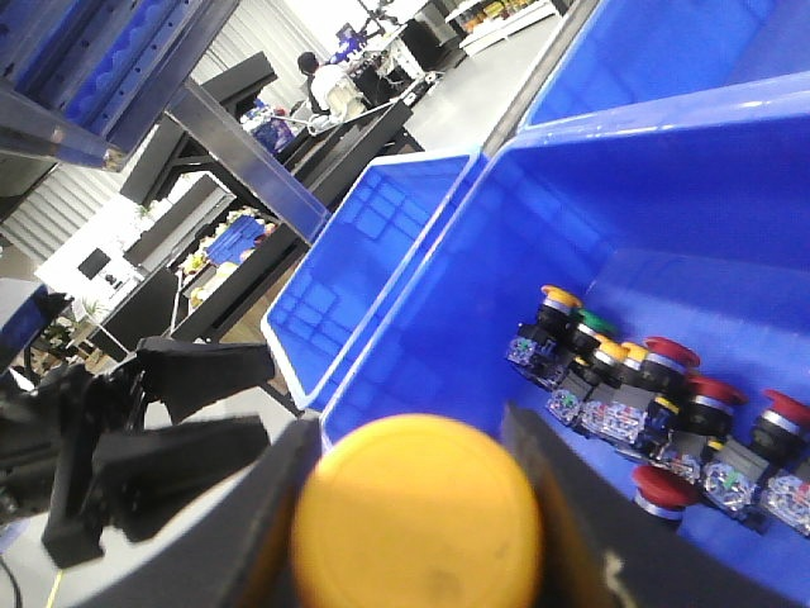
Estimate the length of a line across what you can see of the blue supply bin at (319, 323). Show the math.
True size ≈ 31.8 cm
Edge pixels: (284, 375), (433, 154)
Size in pixels = √((433 − 284)² + (375 − 154)²) = 267 px
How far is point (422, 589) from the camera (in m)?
0.09
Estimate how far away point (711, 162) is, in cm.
38.1
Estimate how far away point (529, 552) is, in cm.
8.9
